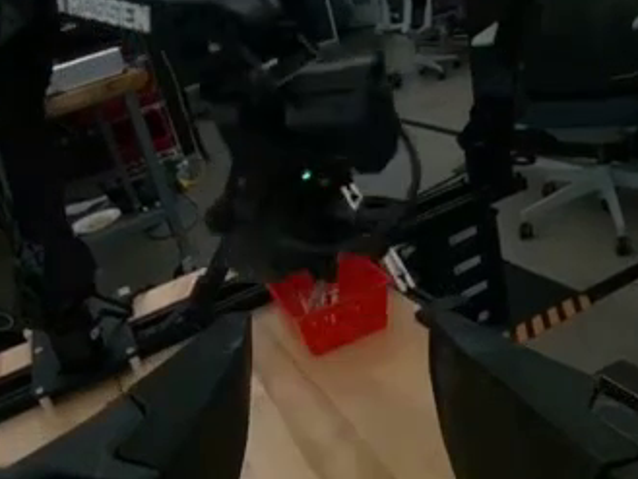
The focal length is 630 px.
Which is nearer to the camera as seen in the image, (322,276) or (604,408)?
(604,408)

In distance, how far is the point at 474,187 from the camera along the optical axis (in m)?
0.905

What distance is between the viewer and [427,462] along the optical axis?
0.496 m

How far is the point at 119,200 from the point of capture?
3263mm

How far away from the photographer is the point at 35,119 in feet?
1.926

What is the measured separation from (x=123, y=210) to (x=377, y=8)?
10.081 ft

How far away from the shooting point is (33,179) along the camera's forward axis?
0.613m

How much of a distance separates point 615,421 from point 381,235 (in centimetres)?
42.9

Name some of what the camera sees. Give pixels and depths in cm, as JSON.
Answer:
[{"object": "red tray", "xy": [332, 307], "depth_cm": 65.1}]

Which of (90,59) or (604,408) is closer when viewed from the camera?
(604,408)

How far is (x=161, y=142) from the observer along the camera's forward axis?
11.935 ft

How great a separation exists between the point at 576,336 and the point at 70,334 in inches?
62.04

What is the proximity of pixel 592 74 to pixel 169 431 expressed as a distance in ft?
8.009

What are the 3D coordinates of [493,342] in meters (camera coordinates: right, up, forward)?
(0.025, -0.015, 0.092)

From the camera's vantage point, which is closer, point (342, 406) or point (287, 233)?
point (287, 233)

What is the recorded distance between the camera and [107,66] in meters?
2.489

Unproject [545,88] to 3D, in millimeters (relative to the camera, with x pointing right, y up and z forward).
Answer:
(837, 559, 2338)

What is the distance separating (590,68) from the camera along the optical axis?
221.9cm
